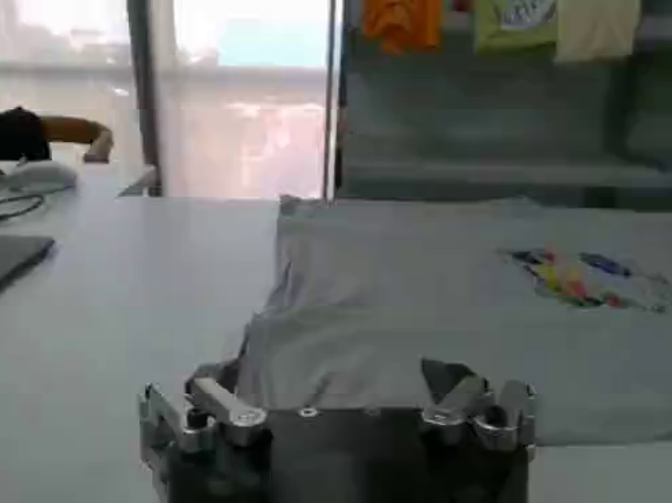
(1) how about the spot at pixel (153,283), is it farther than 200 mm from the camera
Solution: Yes.
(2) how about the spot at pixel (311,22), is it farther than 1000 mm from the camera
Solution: Yes.
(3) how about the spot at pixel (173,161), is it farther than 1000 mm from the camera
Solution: Yes.
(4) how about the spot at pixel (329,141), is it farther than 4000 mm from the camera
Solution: No.
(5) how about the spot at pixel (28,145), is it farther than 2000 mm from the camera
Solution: No.
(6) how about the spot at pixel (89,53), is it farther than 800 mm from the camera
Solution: Yes.
